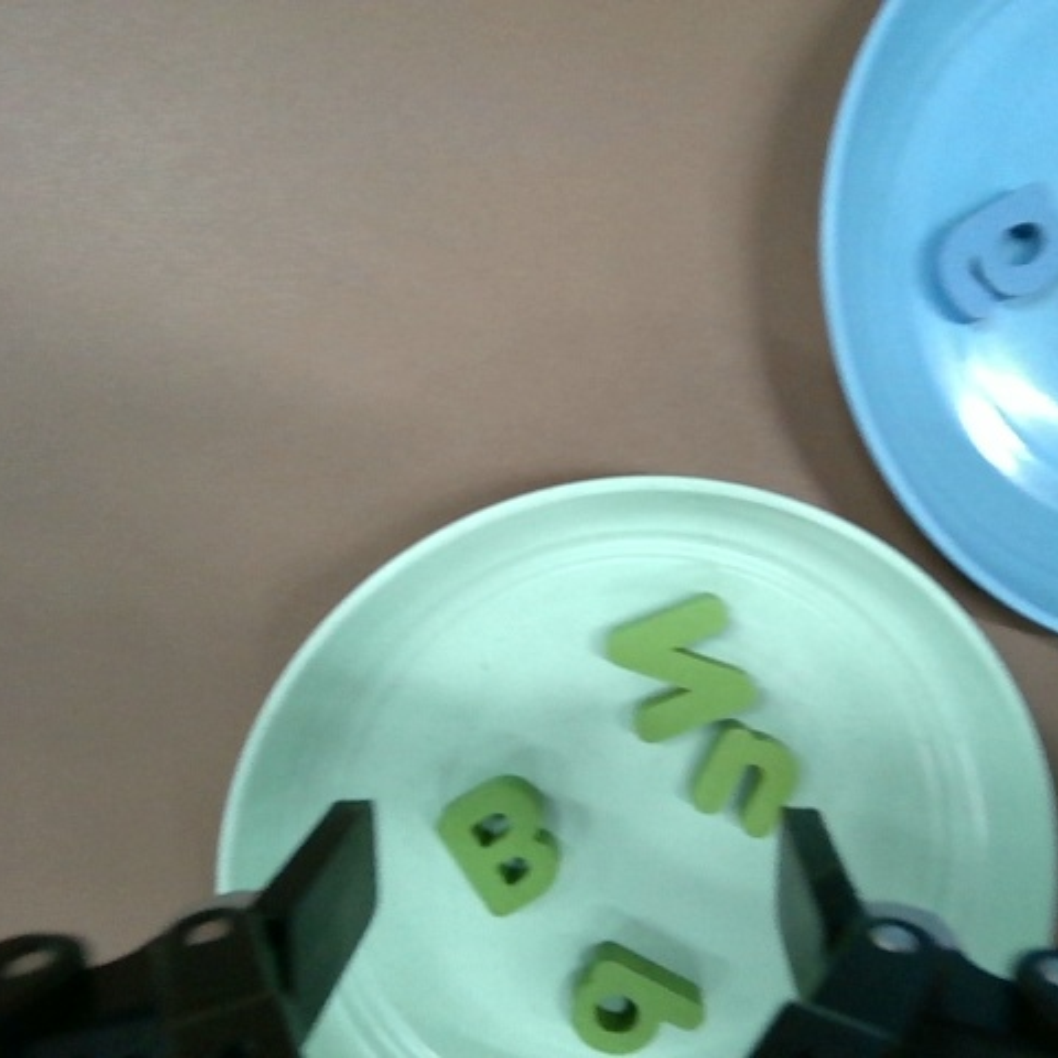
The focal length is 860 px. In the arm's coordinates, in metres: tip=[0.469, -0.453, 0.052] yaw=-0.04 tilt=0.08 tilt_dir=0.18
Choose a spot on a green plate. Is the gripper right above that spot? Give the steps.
Green plate: at (463, 671)
Going straight down, the gripper lands at: (574, 767)
Offset right in the picture ≈ -0.027 m
Offset up in the picture ≈ 0.026 m
Picture right, in the arm's axes = (cos(yaw), sin(yaw)) = (cos(-0.04), sin(-0.04)) = (0.999, -0.040)
Picture up, in the arm's axes = (-sin(yaw), cos(yaw)) = (0.040, 0.999)
Move = offset right * picture right + offset up * picture up = -0.027 * (0.999, -0.040) + 0.026 * (0.040, 0.999) = (-0.026, 0.027) m
New position = tip + move = (0.469, -0.453) + (-0.026, 0.027) = (0.443, -0.426) m
Length of the move = sqrt((-0.026)^2 + 0.027^2) = 0.037 m
Lined up (within 0.02 m)? 0.037 >= 0.02, so no
